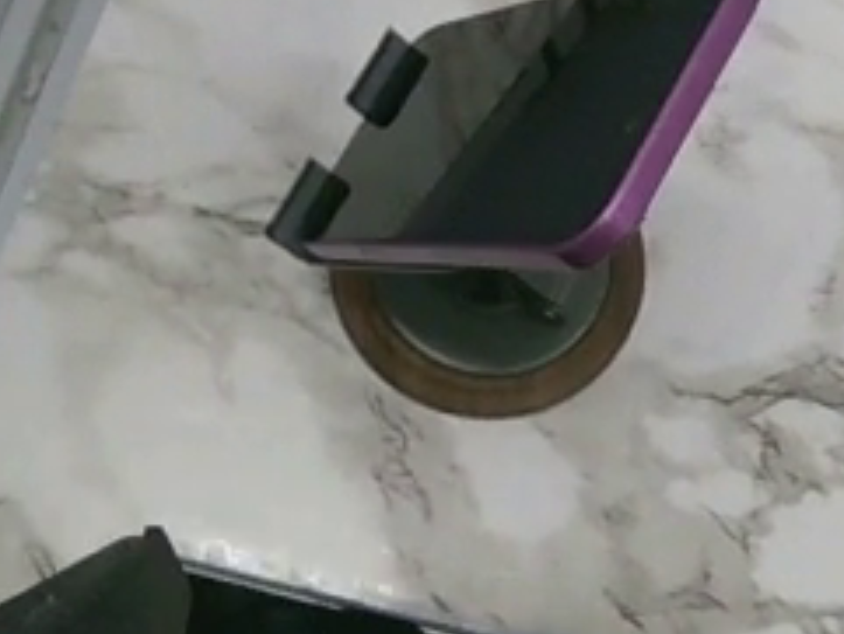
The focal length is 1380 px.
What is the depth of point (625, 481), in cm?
41.0
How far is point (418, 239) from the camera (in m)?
0.303
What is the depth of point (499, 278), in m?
0.400
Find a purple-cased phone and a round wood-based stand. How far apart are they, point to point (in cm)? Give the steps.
Purple-cased phone: at (537, 124), depth ≈ 29.5 cm
Round wood-based stand: at (474, 341), depth ≈ 40.0 cm
Offset across the image ≈ 4.8 cm
Depth offset = 40.0 - 29.5 = 10.5 cm
Straight-line distance = √(offset across the image² + depth offset²) = √(4.8² + 10.5²) = 11.5 cm
